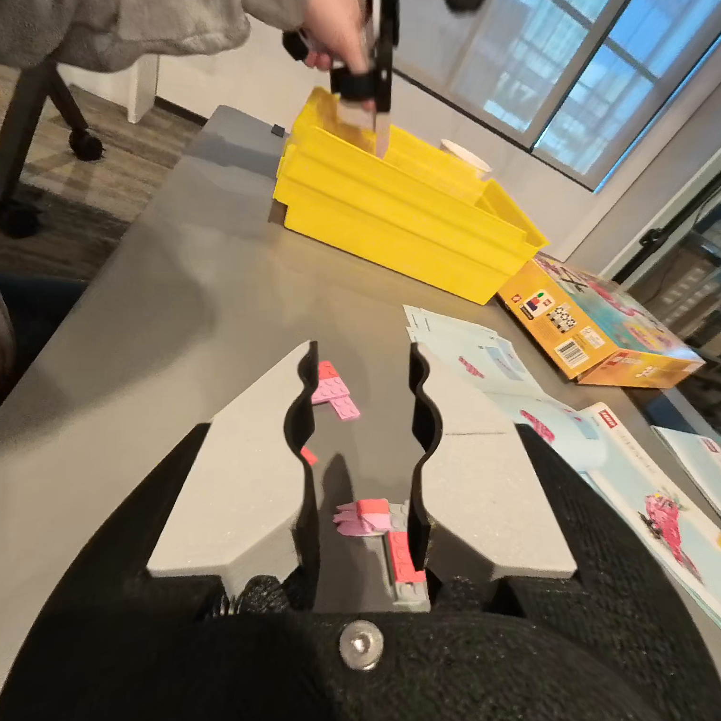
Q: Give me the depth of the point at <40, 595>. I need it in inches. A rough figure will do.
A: 5 inches.
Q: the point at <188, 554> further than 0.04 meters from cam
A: Yes.
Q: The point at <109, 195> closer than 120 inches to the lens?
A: Yes.
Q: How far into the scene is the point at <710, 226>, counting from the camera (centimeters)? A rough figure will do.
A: 296 centimeters.
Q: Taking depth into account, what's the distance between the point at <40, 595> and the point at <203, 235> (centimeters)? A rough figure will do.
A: 28 centimeters.
